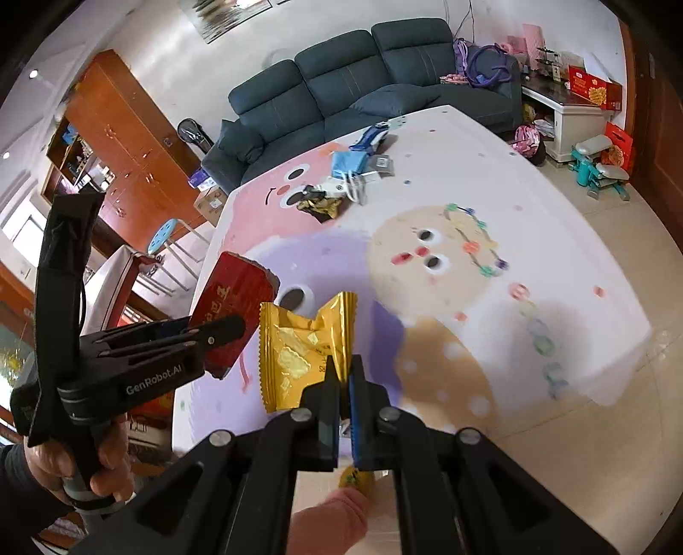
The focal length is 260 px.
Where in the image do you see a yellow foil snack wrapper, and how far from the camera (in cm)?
(305, 346), 13.7 cm

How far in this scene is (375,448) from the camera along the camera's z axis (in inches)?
2.71

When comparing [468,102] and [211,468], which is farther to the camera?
[468,102]

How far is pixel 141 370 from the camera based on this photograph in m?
0.086

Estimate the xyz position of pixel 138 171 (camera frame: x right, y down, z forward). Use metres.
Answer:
(-1.864, -1.121, 1.650)

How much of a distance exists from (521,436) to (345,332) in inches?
7.31

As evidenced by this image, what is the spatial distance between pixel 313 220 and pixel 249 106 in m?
1.778

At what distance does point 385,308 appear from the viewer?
277mm

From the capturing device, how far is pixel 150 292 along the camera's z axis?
2015mm

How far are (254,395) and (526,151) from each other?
1.603 m

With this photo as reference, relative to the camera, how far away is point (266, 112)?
1504mm

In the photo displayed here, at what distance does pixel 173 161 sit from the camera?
168.3 cm

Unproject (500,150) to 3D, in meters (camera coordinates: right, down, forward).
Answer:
(0.274, -0.249, 0.340)

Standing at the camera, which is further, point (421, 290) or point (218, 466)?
point (421, 290)

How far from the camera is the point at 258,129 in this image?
1.570m

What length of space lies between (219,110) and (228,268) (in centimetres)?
232.5

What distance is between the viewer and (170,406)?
3.448ft

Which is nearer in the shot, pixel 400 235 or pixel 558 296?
pixel 558 296
